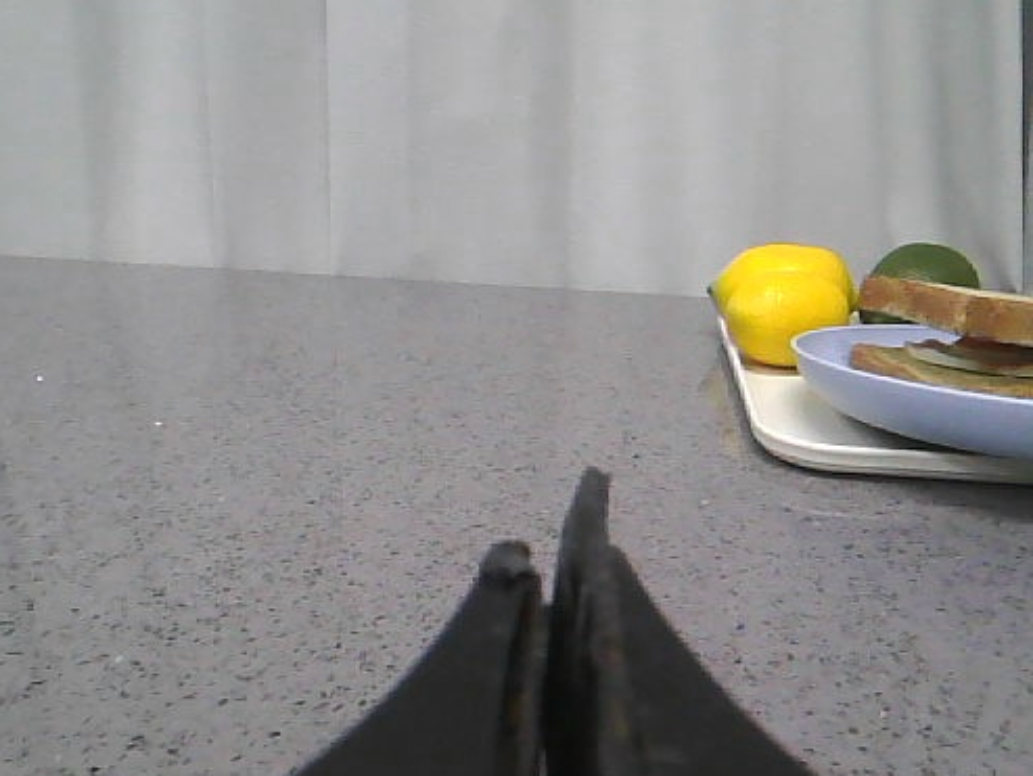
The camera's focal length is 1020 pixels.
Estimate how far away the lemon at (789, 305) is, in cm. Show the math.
Real size: about 6.4 cm
Edges: (738, 346), (823, 278)
Size in the image = sqrt((823 - 738)^2 + (346 - 278)^2) = 109 px
Depth = focal length * real size / size in the image = 1020 * 6.4 / 109 = 59.9 cm
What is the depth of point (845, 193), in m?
0.77
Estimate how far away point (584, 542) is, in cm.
11.5
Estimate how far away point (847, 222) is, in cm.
77.5
